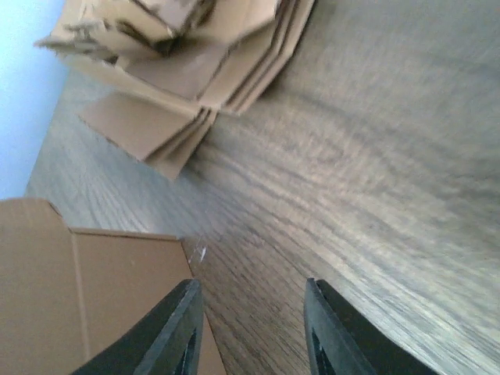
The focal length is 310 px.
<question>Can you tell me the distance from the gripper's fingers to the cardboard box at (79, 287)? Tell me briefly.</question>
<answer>The gap is 13.2 centimeters.</answer>
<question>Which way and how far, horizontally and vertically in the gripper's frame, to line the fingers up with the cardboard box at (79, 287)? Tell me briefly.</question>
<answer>Shift 10.2 centimeters to the left and 5.6 centimeters down.</answer>
